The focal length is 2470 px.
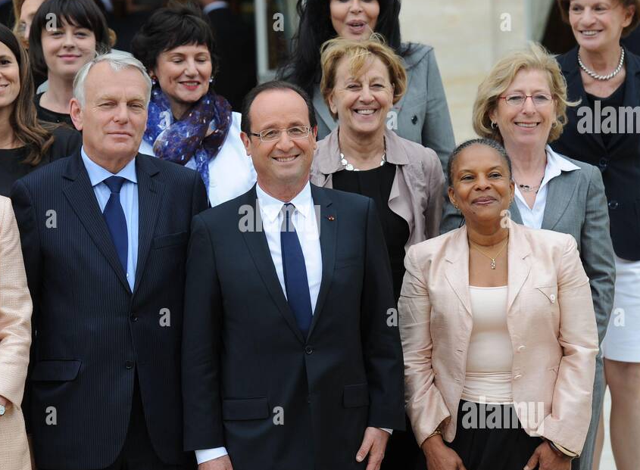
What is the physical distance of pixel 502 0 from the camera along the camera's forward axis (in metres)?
16.5

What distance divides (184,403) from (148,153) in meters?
1.91

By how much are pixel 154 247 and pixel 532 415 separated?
1412 mm

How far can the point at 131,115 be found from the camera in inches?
329

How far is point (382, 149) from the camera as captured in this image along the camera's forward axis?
949 cm

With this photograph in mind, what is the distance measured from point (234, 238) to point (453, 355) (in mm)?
908

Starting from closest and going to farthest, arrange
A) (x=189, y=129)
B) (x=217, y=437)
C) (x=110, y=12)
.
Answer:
(x=217, y=437), (x=189, y=129), (x=110, y=12)

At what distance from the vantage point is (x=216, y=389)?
8.07 metres

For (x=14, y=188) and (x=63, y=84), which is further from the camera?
(x=63, y=84)

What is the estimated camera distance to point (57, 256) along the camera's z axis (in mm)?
8166

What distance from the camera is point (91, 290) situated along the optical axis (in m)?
8.10

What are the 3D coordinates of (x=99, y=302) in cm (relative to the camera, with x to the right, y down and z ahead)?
(-72, 22, 810)

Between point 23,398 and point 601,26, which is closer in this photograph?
point 23,398

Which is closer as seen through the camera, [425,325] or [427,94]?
[425,325]

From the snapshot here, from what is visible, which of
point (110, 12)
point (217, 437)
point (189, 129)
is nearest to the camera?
point (217, 437)

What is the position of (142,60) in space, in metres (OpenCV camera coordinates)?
(-0.72, -0.71, 10.06)

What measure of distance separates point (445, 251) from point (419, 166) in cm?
84

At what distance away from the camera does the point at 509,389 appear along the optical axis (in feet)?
27.8

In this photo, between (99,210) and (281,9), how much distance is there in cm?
890

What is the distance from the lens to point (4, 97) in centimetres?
922

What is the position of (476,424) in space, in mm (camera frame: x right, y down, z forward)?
(536, 653, 8489)

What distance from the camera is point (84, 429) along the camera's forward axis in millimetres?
8046

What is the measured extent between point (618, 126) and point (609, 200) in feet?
1.10
